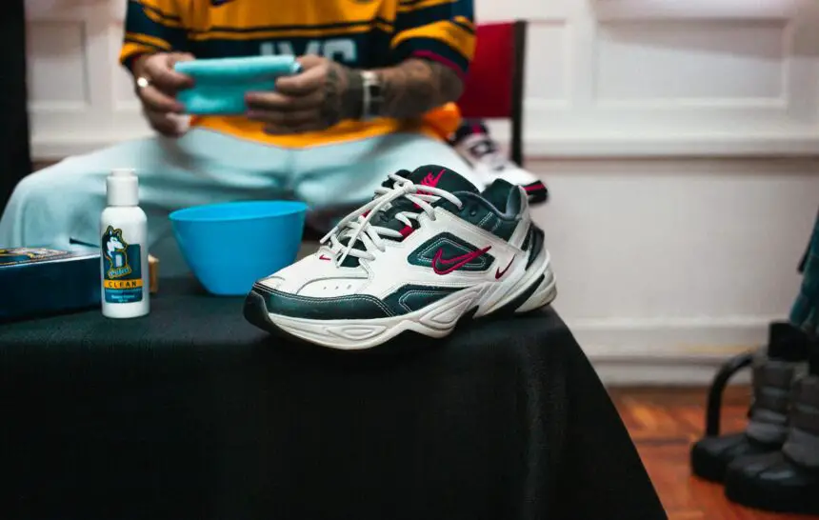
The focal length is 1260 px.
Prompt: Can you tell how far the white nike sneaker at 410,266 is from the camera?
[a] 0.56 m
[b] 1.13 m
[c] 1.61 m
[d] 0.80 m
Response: [b] 1.13 m

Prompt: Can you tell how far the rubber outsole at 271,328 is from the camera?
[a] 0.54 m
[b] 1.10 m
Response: [b] 1.10 m

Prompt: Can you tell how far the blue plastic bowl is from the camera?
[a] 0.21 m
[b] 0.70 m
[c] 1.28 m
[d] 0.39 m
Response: [c] 1.28 m

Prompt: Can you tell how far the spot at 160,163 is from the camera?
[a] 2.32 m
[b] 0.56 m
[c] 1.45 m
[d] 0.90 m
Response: [c] 1.45 m

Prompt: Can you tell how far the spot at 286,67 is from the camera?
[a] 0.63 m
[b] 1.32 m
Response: [b] 1.32 m

